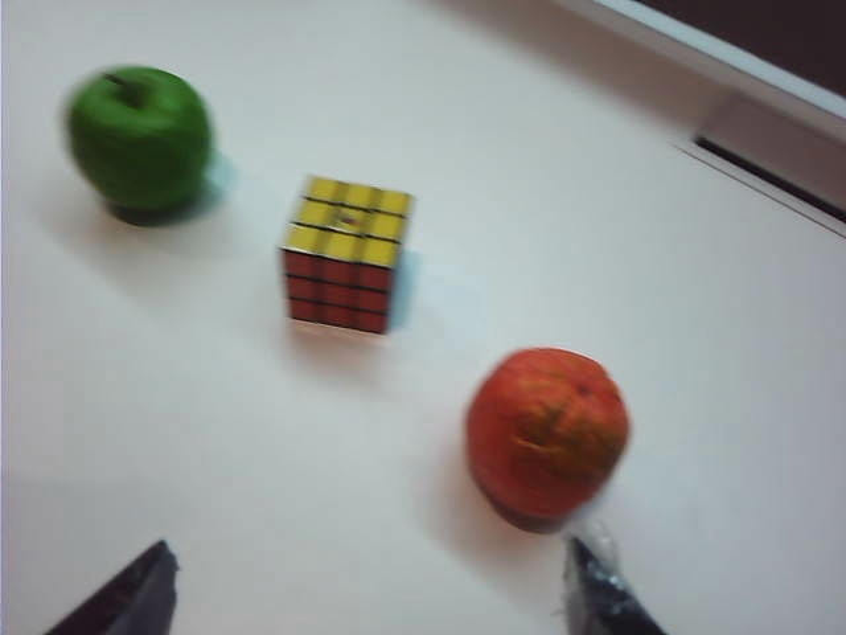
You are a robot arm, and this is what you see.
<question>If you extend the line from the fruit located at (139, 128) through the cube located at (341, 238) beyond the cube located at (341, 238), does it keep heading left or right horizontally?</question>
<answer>Right.</answer>
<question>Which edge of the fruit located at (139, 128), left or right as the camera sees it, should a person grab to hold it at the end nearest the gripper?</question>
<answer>Right.</answer>
